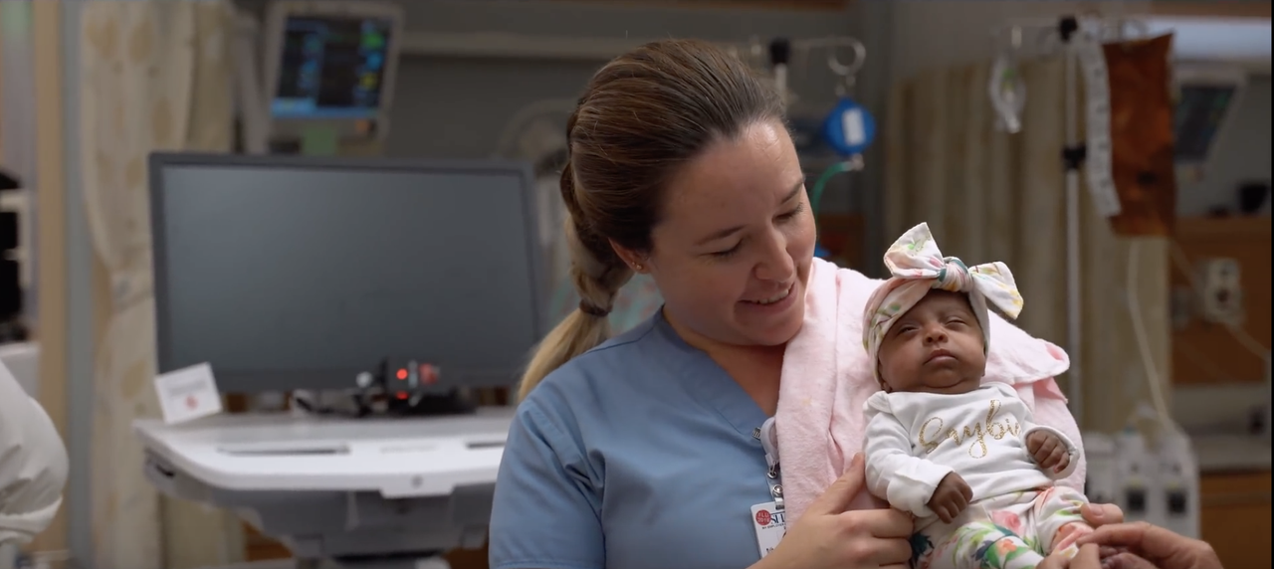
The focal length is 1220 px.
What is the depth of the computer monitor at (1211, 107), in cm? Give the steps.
Edges: (1201, 63), (1201, 163)
Real size ≈ 32.1 cm
Apparent size = 163 − 63 = 100 px
Depth = focal length × real size / apparent size = 1220 × 32.1 / 100 = 391.6 cm
